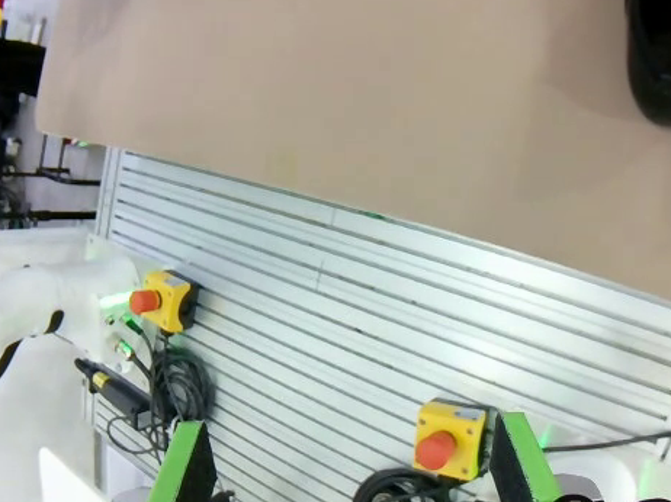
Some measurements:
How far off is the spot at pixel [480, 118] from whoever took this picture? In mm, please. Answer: Approximately 455 millimeters
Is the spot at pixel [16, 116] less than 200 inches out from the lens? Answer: Yes
